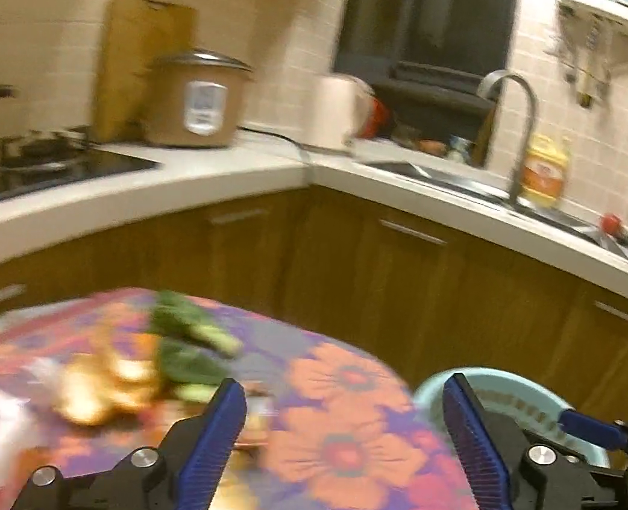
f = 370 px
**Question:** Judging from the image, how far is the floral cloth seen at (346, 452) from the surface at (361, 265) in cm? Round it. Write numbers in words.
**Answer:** Sixty-four centimetres

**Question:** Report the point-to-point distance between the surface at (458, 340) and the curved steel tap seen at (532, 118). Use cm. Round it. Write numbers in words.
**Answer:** Seventy centimetres

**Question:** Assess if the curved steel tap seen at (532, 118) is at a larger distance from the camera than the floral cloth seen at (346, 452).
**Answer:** Yes

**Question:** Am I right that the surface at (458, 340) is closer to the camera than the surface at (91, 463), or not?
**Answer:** No

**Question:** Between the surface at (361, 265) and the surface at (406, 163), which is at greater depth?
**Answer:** The surface at (406, 163)

